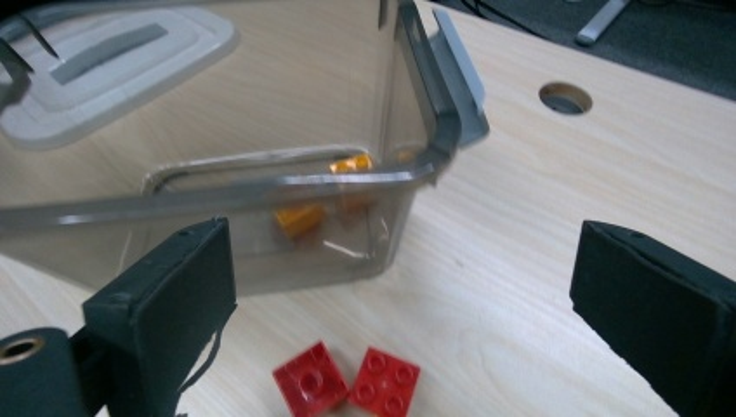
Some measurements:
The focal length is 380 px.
From this vantage point, how far off is point (702, 112) (centimetres)? Roughly is fine.
Answer:
35 cm
Q: distance between point (433, 46) and point (650, 225) (centimetres)? Roughly is fine.
Answer:
22 cm
what is distance of point (191, 242) to the camera
I need it in centimetres. Roughly is fine.
Answer:
7 cm
